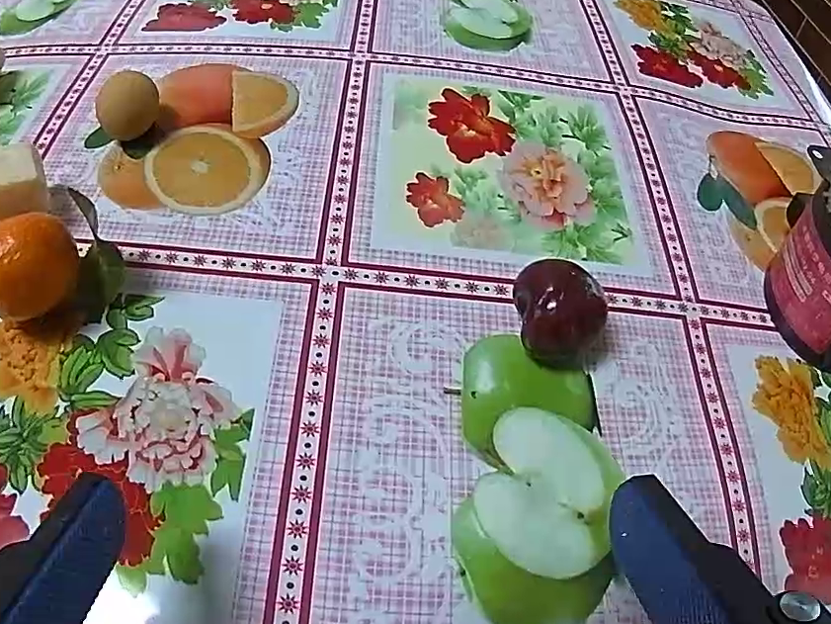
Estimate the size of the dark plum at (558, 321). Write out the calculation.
Real size ~ 3.1 cm
Edges: (554, 368), (564, 259)
Apparent size = sqrt((564 - 554)**2 + (368 - 259)**2) = 109 px
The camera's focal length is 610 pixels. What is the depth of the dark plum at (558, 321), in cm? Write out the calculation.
Distance = focal length * real size / apparent size = 610 * 3.1 / 109 = 17.3 cm
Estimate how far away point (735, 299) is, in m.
0.195
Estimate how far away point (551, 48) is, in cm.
27.3
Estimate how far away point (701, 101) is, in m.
0.260
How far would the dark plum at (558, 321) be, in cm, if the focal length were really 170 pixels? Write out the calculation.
Distance = focal length * real size / apparent size = 170 * 3.1 / 109 = 4.8 cm
